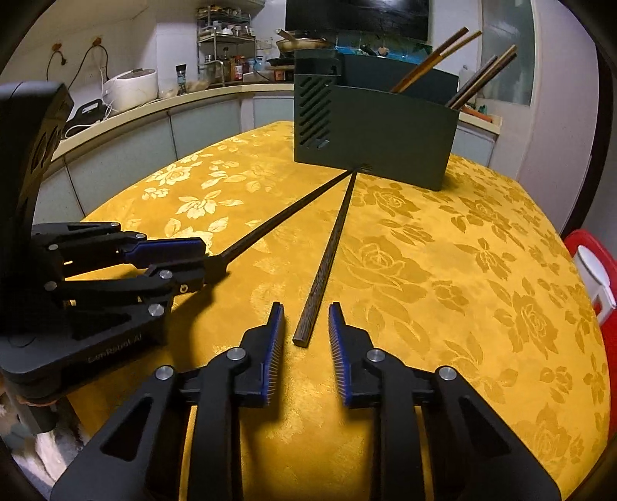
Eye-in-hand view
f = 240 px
| the spot at (375, 79) range from camera | 24 cm |
| range to the spot at (207, 119) | 85 cm |
| the spot at (447, 132) to the spot at (375, 79) straight line | 12 cm |
| depth reading for the spot at (338, 229) | 20 cm |
| depth at the spot at (120, 167) | 56 cm |
| the spot at (311, 113) or the spot at (343, 448) in front | the spot at (343, 448) |
